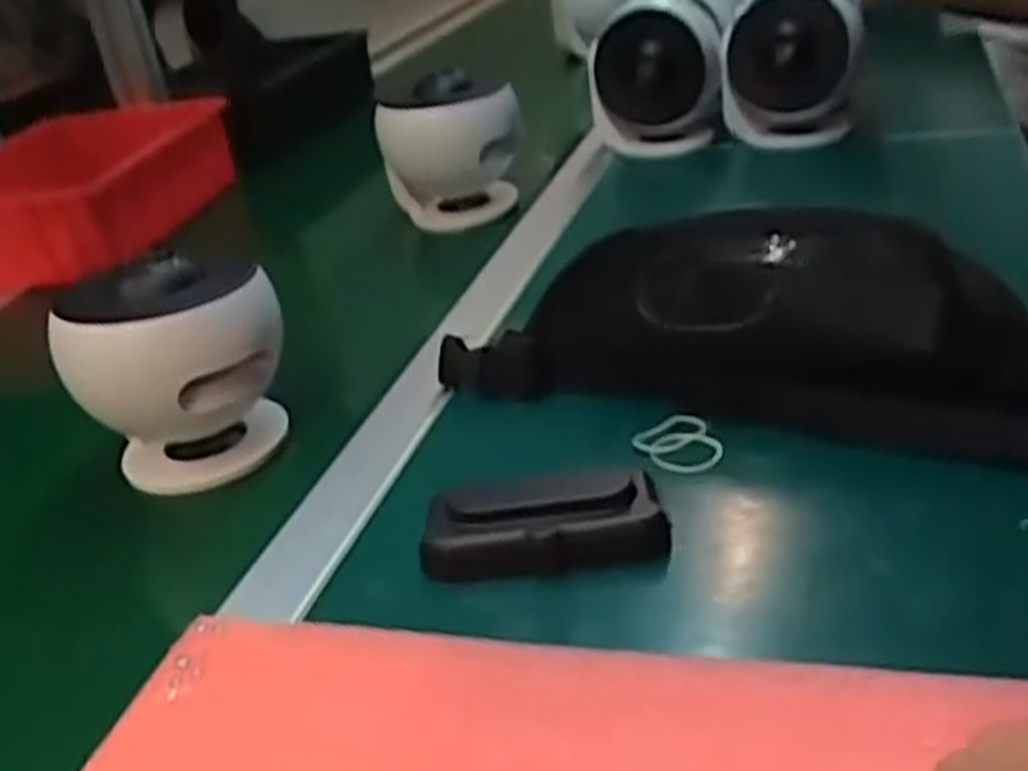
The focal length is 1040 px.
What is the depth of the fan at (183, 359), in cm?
57.4
